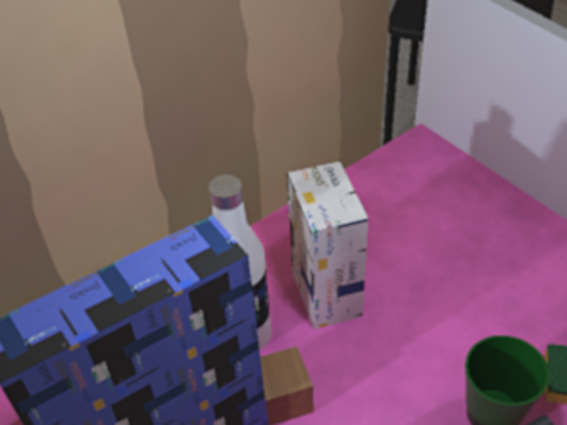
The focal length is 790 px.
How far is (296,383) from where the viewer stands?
2.583 feet

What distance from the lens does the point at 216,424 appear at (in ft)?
2.404

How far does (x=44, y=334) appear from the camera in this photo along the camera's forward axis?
56.2 cm

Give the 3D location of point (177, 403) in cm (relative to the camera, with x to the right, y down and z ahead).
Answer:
(-9.2, 16.5, 67.4)

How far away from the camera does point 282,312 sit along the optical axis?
91.8 cm

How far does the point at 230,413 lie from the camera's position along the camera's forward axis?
2.413 ft

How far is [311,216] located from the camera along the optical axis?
79.4cm

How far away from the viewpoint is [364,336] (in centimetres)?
88.8

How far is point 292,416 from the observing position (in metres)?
0.812

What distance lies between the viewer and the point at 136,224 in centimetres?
102.6
